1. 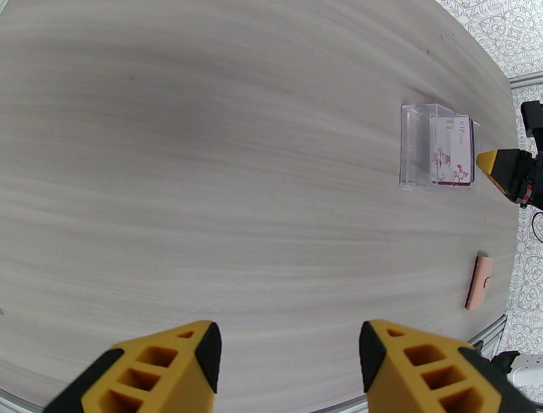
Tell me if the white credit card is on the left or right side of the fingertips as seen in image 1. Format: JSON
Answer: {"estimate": "right"}
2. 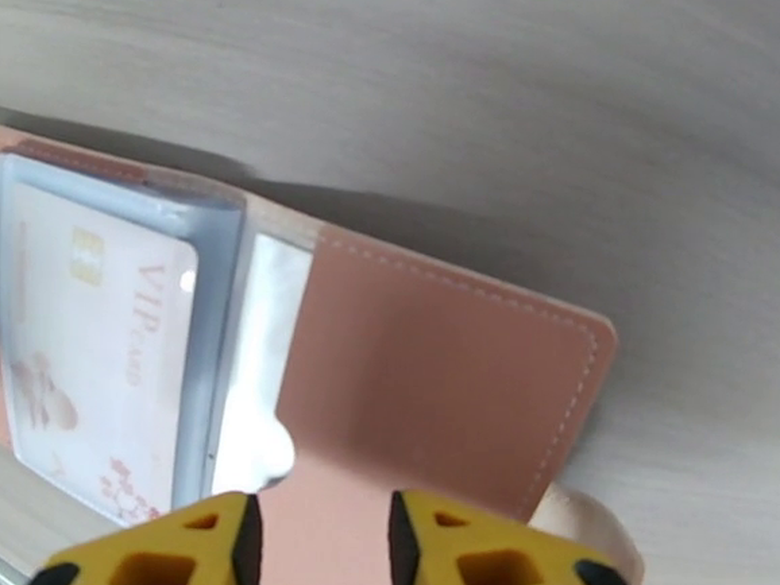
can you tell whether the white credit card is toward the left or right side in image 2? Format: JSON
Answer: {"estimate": "left"}
